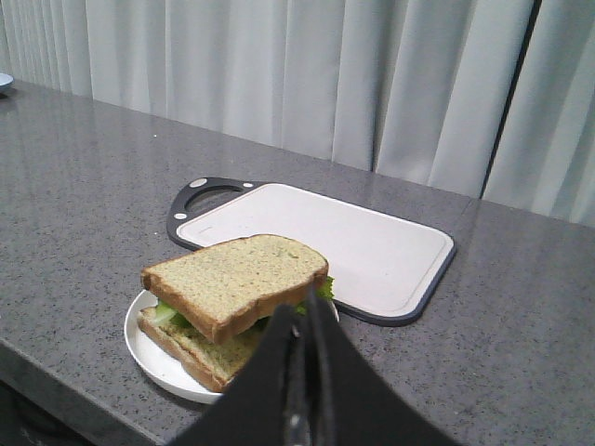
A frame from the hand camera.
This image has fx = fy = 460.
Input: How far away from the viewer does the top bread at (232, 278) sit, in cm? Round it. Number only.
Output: 38
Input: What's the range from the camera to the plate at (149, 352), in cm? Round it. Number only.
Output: 38
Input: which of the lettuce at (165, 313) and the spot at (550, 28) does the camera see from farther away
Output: spot at (550, 28)
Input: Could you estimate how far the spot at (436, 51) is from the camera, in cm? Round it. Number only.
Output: 75
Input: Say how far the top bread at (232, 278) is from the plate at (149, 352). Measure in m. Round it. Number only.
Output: 0.09
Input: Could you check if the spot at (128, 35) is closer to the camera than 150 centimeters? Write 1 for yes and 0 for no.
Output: 1
